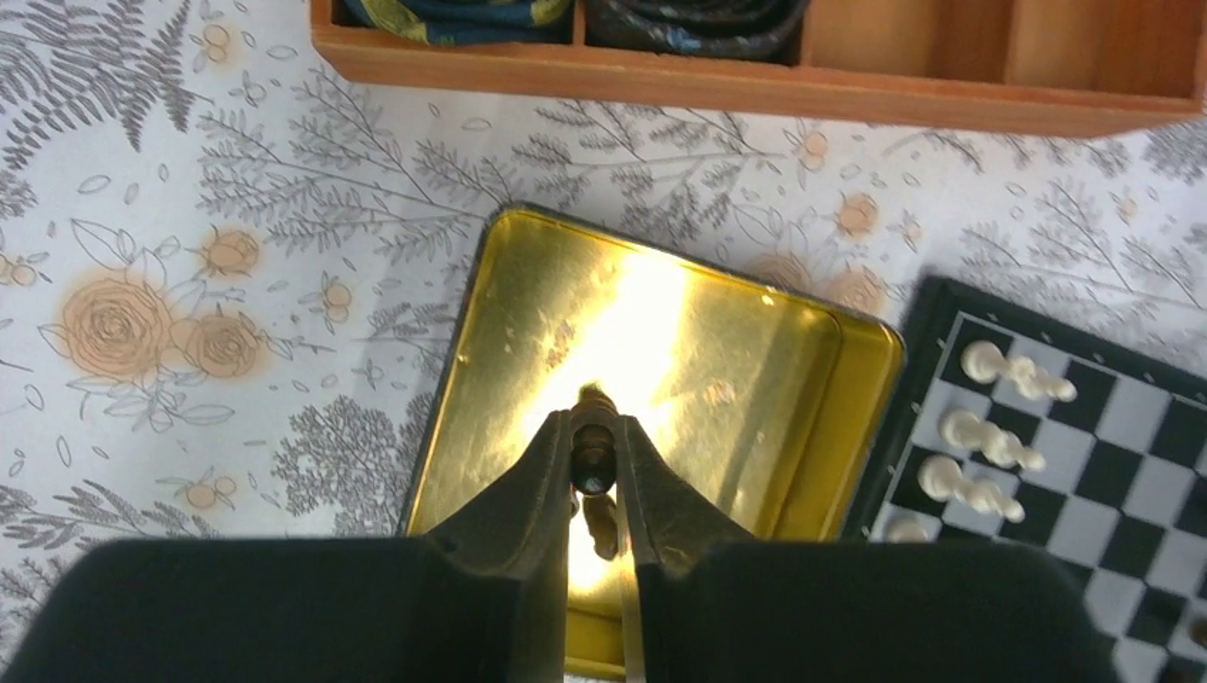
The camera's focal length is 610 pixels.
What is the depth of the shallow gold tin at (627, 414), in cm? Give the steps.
Physical span ≈ 17.6 cm
Edge pixels: (450, 364), (855, 478)
Apparent span = √((855 − 450)² + (478 − 364)²) = 421 px
Depth = focal length × physical span ÷ apparent span = 610 × 17.6 ÷ 421 = 25.5 cm
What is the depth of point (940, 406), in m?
0.285
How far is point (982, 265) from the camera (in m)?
0.296
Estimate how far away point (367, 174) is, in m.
0.252
